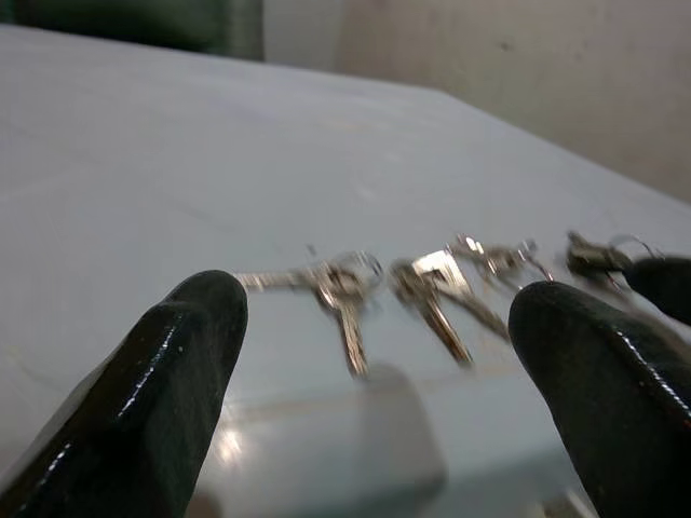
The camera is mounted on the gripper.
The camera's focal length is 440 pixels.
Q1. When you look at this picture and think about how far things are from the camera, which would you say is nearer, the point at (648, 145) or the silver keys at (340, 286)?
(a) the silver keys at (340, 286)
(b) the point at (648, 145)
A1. a

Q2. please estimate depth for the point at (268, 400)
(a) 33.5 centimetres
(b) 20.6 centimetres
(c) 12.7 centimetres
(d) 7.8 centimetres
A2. c

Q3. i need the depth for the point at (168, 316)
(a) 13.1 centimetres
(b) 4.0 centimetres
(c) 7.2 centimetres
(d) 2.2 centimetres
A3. c

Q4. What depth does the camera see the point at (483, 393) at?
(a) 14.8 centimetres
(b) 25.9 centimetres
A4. a

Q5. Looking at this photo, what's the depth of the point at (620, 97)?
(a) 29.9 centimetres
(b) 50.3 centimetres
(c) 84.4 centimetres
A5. c

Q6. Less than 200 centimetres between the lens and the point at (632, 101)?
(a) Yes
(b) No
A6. a

